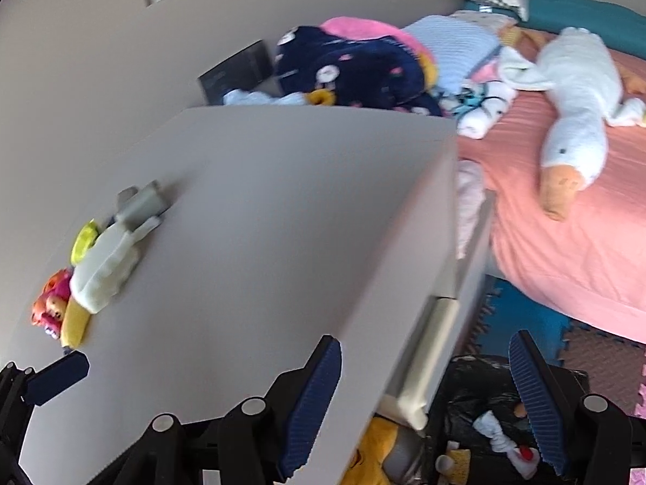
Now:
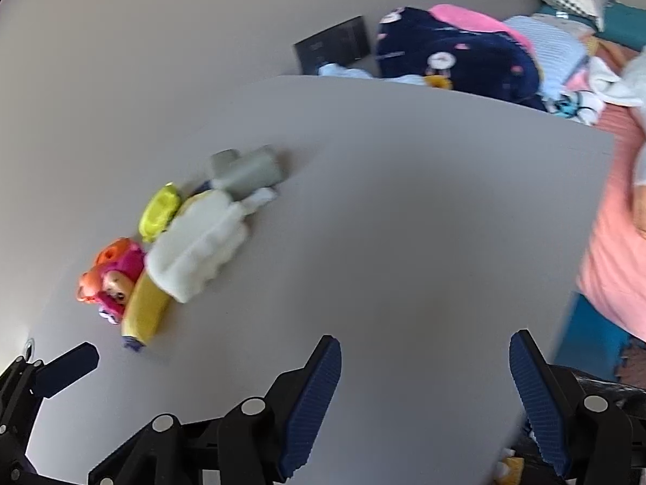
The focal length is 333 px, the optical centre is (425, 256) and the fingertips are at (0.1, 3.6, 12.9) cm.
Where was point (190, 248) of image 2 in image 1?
[96, 271]
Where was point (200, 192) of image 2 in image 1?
[110, 225]
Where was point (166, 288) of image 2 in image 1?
[83, 304]
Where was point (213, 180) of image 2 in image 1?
[116, 214]
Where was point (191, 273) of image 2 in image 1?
[97, 290]
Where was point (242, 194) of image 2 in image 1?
[137, 223]
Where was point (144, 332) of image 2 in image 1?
[74, 341]
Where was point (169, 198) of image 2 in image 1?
[88, 233]
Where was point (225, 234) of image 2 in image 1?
[121, 257]
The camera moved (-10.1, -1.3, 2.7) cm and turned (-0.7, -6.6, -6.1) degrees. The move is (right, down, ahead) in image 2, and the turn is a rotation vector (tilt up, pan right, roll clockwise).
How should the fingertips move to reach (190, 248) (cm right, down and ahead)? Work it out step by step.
In image 1: (96, 271)
Lens distortion: too large to triangulate
Estimated depth ≈ 17.7 cm
Right of the camera ≈ -15.3 cm
Down from the camera ≈ -0.5 cm
From the fingertips = (right, down, depth) - fingertips = (-15.3, -0.5, 17.7) - (0.1, 3.6, 12.9) = (-15.4, -4.1, 4.8) cm
Would closing now pinch that exact spot? no
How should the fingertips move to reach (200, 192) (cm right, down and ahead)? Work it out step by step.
In image 1: (110, 225)
Lens distortion: too large to triangulate
Estimated depth ≈ 23.0 cm
Right of the camera ≈ -19.0 cm
Down from the camera ≈ -5.5 cm
From the fingertips = (right, down, depth) - fingertips = (-19.0, -5.5, 23.0) - (0.1, 3.6, 12.9) = (-19.1, -9.1, 10.1) cm
Would closing now pinch that exact spot? no
